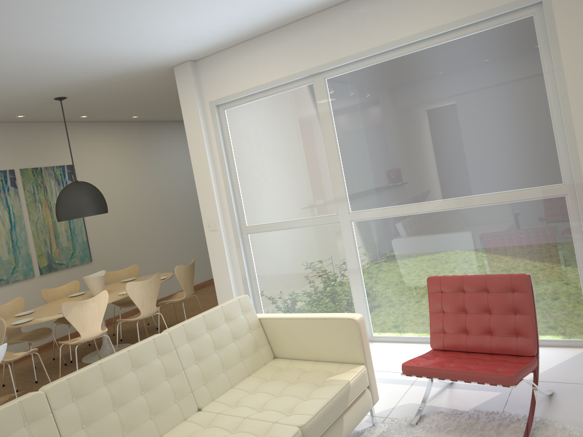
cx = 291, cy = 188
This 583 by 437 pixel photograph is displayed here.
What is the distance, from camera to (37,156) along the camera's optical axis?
7231 millimetres

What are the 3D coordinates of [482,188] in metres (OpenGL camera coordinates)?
(1.58, 0.01, -4.17)

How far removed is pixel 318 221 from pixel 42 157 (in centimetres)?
454

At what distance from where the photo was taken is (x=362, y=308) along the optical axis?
490 centimetres

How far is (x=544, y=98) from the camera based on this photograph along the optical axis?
3847mm

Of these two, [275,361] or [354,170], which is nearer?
[275,361]

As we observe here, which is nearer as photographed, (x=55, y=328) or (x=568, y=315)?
(x=568, y=315)

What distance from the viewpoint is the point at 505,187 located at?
4.07 meters

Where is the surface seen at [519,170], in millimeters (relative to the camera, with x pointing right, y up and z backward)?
(1811, 141, -4002)

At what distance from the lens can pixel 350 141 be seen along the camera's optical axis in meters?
4.77

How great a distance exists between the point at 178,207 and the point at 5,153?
10.3ft

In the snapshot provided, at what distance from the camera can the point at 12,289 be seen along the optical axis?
668 centimetres

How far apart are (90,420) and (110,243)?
5851mm

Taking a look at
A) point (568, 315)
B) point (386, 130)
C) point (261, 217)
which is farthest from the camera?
point (261, 217)

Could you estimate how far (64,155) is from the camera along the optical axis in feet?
24.9

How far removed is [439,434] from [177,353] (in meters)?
1.64

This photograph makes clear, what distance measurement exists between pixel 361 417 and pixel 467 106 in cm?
256

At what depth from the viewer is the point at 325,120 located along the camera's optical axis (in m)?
4.89

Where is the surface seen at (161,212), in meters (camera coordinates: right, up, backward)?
(-2.31, -0.42, -8.96)

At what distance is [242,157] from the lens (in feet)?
18.1

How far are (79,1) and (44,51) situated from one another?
3.64ft

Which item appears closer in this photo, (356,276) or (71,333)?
(356,276)

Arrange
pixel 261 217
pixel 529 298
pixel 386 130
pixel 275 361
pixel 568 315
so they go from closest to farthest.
pixel 529 298, pixel 275 361, pixel 568 315, pixel 386 130, pixel 261 217
